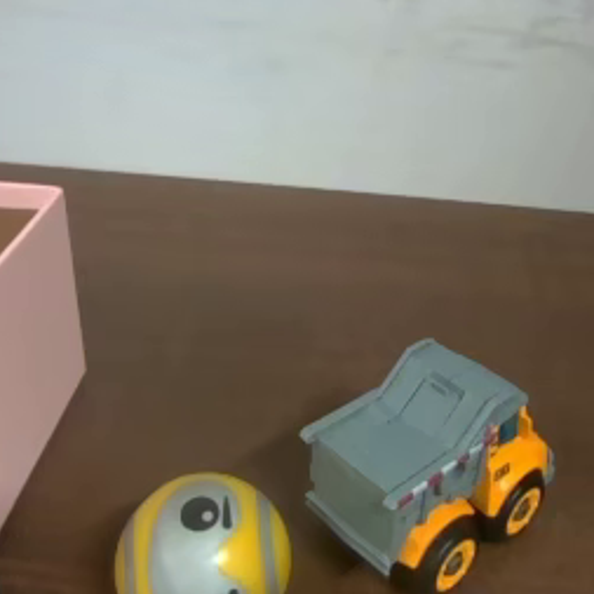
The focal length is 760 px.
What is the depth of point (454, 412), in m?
0.28
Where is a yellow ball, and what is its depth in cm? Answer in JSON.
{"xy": [205, 543], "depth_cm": 23.7}
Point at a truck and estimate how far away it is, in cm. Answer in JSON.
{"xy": [433, 461], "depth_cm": 26.3}
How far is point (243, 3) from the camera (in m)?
0.56
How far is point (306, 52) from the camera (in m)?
0.58
